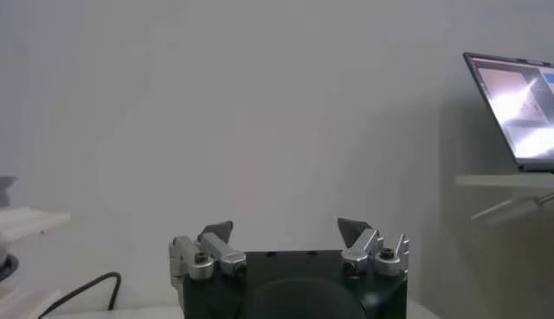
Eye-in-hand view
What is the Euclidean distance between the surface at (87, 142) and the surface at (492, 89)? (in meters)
roughly 0.727 m
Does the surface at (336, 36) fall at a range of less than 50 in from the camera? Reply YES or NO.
YES
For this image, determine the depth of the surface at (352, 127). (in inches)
Around 22.1 in.
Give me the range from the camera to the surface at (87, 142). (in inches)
18.6 in from the camera.
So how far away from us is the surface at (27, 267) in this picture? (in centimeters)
Maybe 44.9 cm.
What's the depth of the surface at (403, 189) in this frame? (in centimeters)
Roughly 57.6 cm.
